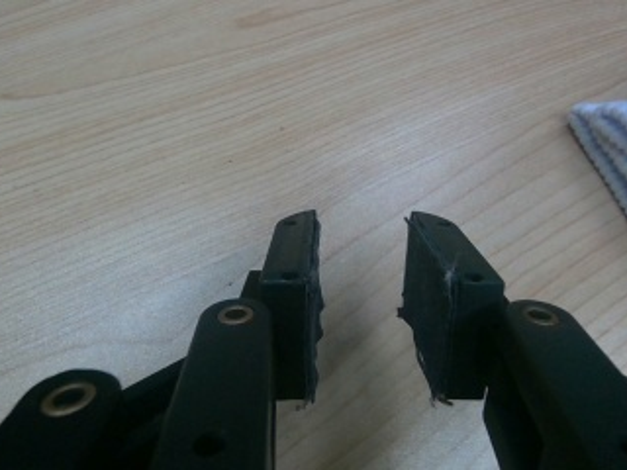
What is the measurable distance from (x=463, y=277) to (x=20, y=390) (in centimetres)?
11.6

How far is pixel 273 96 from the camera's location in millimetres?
160

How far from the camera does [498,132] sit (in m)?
0.156

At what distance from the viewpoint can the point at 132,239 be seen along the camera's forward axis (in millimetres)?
133

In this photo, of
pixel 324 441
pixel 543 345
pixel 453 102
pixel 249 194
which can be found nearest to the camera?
pixel 543 345

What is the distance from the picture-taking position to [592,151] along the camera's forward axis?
0.150 metres

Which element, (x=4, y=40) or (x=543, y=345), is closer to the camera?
(x=543, y=345)

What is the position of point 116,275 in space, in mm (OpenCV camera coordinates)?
(-58, 12, 127)

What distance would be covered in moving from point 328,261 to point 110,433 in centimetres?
8.3

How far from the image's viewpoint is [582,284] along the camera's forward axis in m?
0.131

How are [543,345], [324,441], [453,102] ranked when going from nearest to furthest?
[543,345] < [324,441] < [453,102]

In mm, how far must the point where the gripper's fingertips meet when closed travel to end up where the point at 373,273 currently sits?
18

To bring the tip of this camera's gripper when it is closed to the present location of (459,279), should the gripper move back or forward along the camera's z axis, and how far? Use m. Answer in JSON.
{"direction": "back", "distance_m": 0.040}

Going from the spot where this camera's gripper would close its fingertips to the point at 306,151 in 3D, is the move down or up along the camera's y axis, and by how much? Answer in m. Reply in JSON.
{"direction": "up", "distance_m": 0.037}

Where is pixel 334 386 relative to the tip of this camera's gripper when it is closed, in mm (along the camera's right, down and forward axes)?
(-7, 34, 2)

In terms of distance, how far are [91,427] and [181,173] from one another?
0.102 metres

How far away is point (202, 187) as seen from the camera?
0.141 m

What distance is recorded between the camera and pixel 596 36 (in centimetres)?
18.2

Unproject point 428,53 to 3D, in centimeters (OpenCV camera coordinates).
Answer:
(4.7, -7.4, 17.3)

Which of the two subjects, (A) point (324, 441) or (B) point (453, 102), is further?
(B) point (453, 102)

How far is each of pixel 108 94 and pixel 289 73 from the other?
0.220 feet

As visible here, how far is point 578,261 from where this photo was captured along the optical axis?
0.441 feet

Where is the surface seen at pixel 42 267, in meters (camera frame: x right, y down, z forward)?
(-0.081, 0.010, 0.128)

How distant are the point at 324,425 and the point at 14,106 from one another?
15.2cm

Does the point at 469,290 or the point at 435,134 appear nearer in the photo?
the point at 469,290

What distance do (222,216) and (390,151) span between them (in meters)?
0.063

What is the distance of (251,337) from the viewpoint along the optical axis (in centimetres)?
6.7
